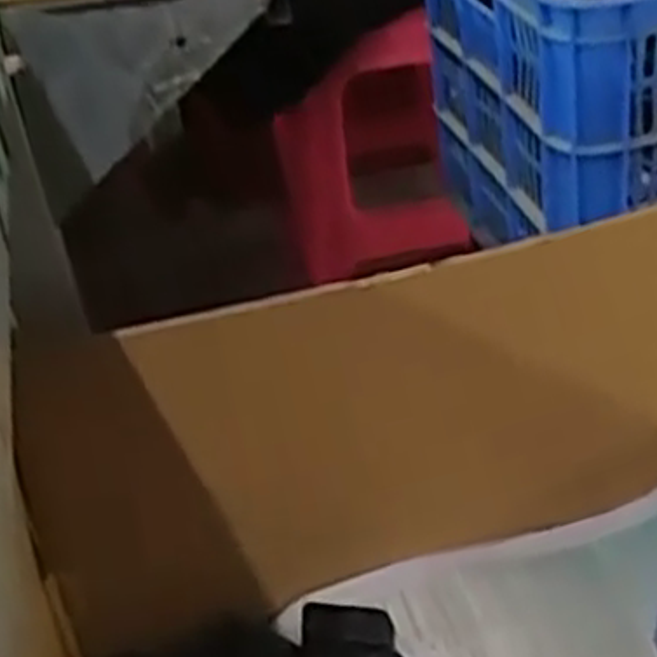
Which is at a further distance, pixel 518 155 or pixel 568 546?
pixel 518 155

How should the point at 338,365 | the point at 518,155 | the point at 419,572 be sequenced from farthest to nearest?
1. the point at 518,155
2. the point at 419,572
3. the point at 338,365

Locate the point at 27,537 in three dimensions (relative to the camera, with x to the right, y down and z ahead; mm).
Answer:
(-195, 138, 798)

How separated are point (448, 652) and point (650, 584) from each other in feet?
0.525

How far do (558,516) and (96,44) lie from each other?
1.674 ft

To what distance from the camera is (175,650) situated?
0.866 metres

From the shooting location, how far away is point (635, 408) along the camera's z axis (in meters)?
0.879

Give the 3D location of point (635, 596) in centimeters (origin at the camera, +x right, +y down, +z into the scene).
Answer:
(22.7, 19.9, 84.7)

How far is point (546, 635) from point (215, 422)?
28.4 centimetres

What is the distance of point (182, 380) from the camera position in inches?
31.15

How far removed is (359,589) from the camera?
2.903 feet

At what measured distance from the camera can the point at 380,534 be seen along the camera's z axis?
2.916ft

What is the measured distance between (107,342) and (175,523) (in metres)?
0.159

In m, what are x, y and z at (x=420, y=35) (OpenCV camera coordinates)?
(0.128, -0.397, 1.625)

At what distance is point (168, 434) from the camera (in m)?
0.815

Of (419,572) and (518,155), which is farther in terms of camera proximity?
(518,155)

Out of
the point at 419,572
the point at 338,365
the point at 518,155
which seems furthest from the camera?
the point at 518,155

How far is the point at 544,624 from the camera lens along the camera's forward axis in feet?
2.775

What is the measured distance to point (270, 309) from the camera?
76.8 cm

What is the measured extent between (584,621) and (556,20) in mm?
432

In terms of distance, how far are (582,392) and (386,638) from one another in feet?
0.754

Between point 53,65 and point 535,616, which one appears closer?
point 535,616

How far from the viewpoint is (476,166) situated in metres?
1.090
